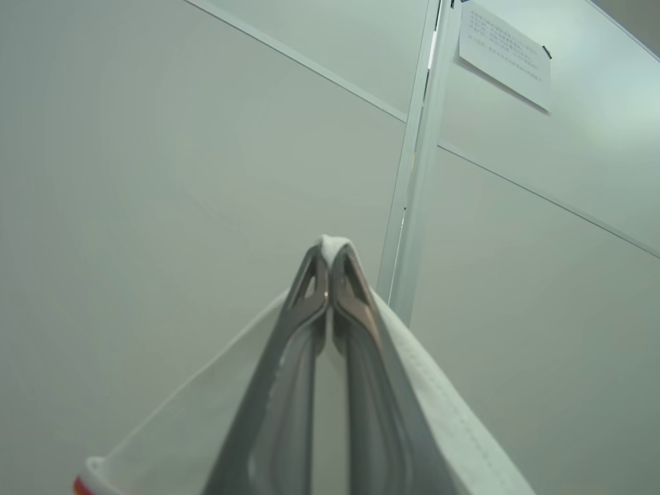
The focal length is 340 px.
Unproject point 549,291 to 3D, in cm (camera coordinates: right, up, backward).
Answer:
(40.7, -8.1, -63.3)

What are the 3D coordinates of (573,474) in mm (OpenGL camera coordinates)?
(429, -400, -595)

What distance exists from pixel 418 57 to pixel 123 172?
0.52 m

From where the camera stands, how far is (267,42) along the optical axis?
0.48 m

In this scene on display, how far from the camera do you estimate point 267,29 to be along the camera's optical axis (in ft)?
1.59

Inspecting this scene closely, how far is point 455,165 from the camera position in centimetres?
58.5

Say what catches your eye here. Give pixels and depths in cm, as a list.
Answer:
- pale wall [84,171]: 37.8 cm

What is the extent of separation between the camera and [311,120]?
49.5 cm

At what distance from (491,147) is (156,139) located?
22.16 inches

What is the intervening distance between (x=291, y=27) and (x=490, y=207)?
0.45 m

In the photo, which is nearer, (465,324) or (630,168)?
(465,324)

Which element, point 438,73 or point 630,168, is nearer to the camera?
point 438,73

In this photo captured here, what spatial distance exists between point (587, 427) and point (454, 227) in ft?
1.49

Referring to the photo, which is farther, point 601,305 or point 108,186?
point 601,305

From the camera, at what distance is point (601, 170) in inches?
29.23

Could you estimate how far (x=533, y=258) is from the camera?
629mm

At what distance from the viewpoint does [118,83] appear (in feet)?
1.31

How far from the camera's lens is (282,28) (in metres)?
0.49
